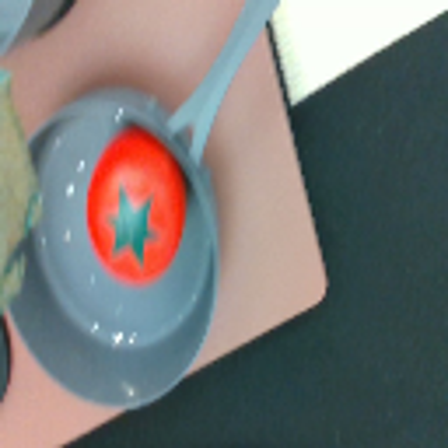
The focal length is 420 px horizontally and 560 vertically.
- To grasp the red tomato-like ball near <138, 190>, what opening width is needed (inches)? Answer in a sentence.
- The physical width of the red tomato-like ball near <138, 190> comes out to 2.2 in.
